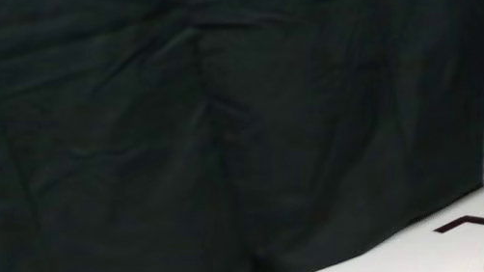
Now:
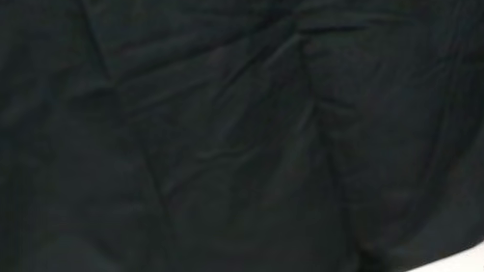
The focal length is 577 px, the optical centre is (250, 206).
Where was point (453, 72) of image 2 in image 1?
[348, 80]
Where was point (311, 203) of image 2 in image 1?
[202, 206]
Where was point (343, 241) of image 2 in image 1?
[235, 246]
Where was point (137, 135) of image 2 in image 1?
[2, 125]
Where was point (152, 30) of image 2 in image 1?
[22, 10]
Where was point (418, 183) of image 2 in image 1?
[311, 190]
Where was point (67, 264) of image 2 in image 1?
out of view
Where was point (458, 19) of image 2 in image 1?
[354, 26]
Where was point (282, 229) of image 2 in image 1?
[169, 232]
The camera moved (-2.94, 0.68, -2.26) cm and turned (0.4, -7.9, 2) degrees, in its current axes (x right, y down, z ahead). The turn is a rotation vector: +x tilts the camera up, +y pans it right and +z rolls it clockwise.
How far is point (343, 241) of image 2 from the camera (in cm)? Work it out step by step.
In image 1: (235, 246)
Lens distortion: small
Without the rotation = (235, 246) rotated by (-0.4, 7.9, -2) degrees = (316, 249)
Disparity in x = 316 - 343 = -27 px
Pixels from centre = 316 - 250 = 66 px
Depth = (focal length * move right - pixels from centre * move ahead) / disparity = (577 * (-2.94) - 66 * (-2.26)) / (-27) = (-1696.38 - (-149.16)) / (-27) = -1547.22 / (-27) = 57.3 cm
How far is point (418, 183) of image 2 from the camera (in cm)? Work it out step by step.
In image 1: (311, 190)
Lens distortion: small
Without the rotation = (311, 190) rotated by (-0.4, 7.9, -2) degrees = (393, 190)
Disparity in x = 393 - 418 = -25 px
Pixels from centre = 393 - 250 = 143 px
Depth = (focal length * move right - pixels from centre * move ahead) / disparity = (577 * (-2.94) - 143 * (-2.26)) / (-25) = (-1696.38 - (-323.18)) / (-25) = -1373.2 / (-25) = 54.9 cm
